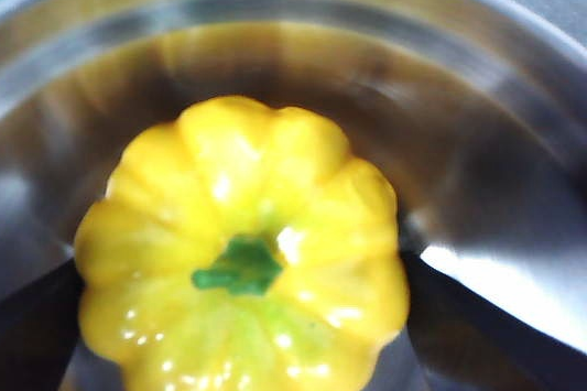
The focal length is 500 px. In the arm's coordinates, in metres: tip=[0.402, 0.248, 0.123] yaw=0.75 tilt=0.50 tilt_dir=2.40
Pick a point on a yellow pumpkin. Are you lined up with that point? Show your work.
Yellow pumpkin: pixel (241, 252)
Where the gripper would land: (247, 270)
Error right in the image ≈ -0.001 m
Error up in the image ≈ 0.006 m
Image right, in the arm's axes = (cos(yaw), sin(yaw)) = (cos(0.75), sin(0.75)) = (0.732, 0.682)
Image up, in the arm's axes = (-sin(yaw), cos(yaw)) = (-0.682, 0.732)
Move = error right × image right + error up × image up = -0.001 × (0.732, 0.682) + 0.006 × (-0.682, 0.732) = (-0.005, 0.004) m
New position = tip + move = (0.402, 0.248) + (-0.005, 0.004) = (0.397, 0.252) m
Distance to move = √((-0.005)² + 0.004²) = 0.006 m
Lined up (within 0.02 m)? 0.006 < 0.02, so yes
